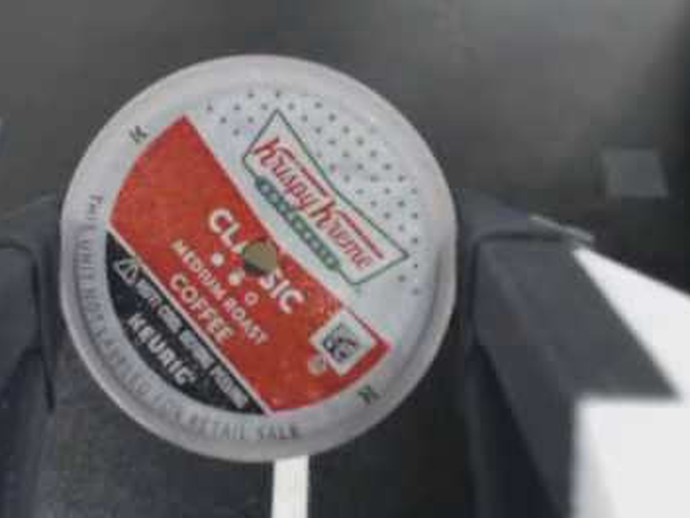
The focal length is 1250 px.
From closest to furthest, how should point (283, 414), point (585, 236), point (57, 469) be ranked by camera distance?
point (283, 414) < point (57, 469) < point (585, 236)

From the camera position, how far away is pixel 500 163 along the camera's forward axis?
40.5 centimetres

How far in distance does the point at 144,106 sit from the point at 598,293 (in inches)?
2.02

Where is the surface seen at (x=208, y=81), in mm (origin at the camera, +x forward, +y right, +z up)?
(121, -13, 17)

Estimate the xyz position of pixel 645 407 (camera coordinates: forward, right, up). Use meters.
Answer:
(0.073, 0.017, -0.008)

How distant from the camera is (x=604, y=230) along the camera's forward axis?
1.294 ft

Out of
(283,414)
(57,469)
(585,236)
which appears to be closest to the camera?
(283,414)

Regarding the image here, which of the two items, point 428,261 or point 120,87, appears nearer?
point 428,261

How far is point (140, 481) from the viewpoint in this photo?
33.1cm

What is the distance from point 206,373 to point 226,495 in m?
0.218

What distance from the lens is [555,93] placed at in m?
0.425

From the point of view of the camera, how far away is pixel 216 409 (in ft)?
0.395

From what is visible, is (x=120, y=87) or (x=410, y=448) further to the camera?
(x=120, y=87)

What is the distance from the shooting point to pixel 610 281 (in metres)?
0.094

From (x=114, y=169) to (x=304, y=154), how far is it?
0.019 metres

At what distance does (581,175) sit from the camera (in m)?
0.406

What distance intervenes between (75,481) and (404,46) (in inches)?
7.51

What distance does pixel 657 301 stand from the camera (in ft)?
0.291

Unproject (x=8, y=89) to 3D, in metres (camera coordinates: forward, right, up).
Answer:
(0.403, -0.110, 0.056)

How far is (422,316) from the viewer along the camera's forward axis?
0.394 feet

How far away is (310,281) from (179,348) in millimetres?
14

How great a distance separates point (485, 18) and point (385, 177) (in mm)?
333

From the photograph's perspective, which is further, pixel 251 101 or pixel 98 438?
pixel 98 438
